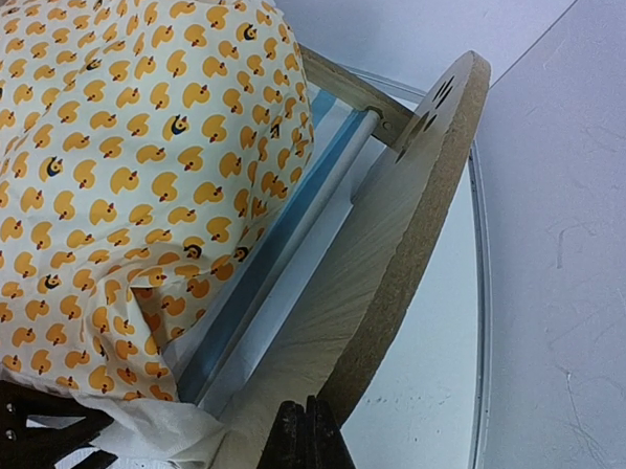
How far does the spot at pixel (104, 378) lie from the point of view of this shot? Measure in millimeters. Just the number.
166
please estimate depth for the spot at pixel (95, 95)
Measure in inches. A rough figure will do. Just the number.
7
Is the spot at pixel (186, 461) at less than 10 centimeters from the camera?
No
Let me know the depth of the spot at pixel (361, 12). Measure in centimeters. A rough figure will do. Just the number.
43
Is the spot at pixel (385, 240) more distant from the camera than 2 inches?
Yes
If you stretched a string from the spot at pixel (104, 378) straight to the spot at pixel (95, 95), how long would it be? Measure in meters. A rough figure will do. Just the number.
0.17
